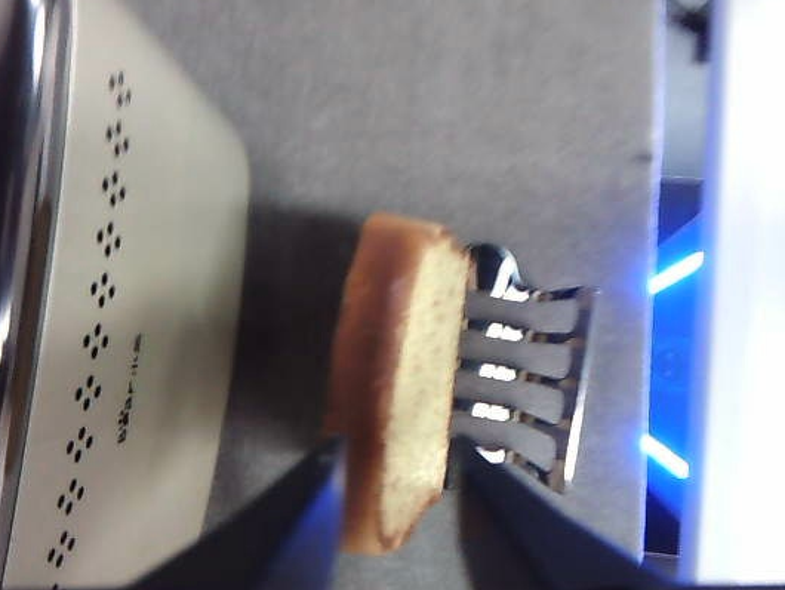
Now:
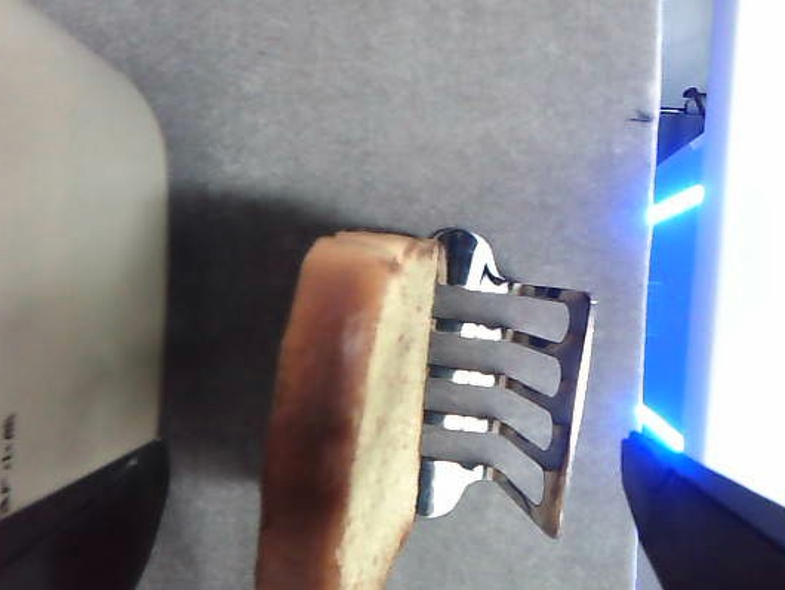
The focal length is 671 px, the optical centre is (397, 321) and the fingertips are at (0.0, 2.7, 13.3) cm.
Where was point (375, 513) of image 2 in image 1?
[413, 451]
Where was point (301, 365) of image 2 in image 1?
[359, 293]
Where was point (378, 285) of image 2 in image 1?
[419, 247]
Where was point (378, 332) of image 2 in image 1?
[418, 281]
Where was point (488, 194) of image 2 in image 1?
[513, 216]
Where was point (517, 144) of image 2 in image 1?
[538, 176]
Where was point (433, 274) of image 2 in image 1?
[464, 276]
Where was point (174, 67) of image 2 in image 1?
[257, 108]
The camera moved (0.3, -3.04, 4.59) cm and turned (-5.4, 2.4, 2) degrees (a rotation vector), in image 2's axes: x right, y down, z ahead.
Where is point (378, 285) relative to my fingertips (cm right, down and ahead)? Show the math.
In image 1: (419, 247)
Lens distortion: small
Corrected for the turn = (419, 247) rotated by (5.4, -2.4, -2) degrees = (387, 182)
Disparity in y = 182 - 285 = -103 px
Pixels from centre = 182 - 321 = -139 px
Depth = (focal length · move down - pixels from centre · move ahead) / disparity = (671 · (-3.04) - (-139) · 4.59) / (-103) = (-2039.84 - (-638.01)) / (-103) = -1401.83 / (-103) = 13.6 cm
Right of the camera = (x - centre x) · depth / focal length = (378 - 397) · 13.6 / 671 = -0.4 cm
Down from the camera = (y - centre y) · depth / focal length = (285 - 321) · 13.6 / 671 = -0.7 cm
From the fingertips = (right, down, depth) - fingertips = (-0.4, -0.7, 13.6) - (0.0, 2.7, 13.3) = (-0.4, -3.4, 0.3) cm
Would closing now pinch that exact spot? no
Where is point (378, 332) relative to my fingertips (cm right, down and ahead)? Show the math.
In image 1: (418, 281)
Lens distortion: small
Corrected for the turn = (418, 281) rotated by (5.4, -2.4, -2) degrees = (387, 217)
Disparity in y = 217 - 332 = -115 px
Pixels from centre = 217 - 321 = -104 px
Depth = (focal length · move down - pixels from centre · move ahead) / disparity = (671 · (-3.04) - (-104) · 4.59) / (-115) = (-2039.84 - (-477.36)) / (-115) = -1562.48 / (-115) = 13.6 cm
Right of the camera = (x - centre x) · depth / focal length = (378 - 397) · 13.6 / 671 = -0.4 cm
Down from the camera = (y - centre y) · depth / focal length = (332 - 321) · 13.6 / 671 = 0.2 cm
From the fingertips = (right, down, depth) - fingertips = (-0.4, 0.2, 13.6) - (0.0, 2.7, 13.3) = (-0.4, -2.5, 0.3) cm
Would closing now pinch that exact spot? no
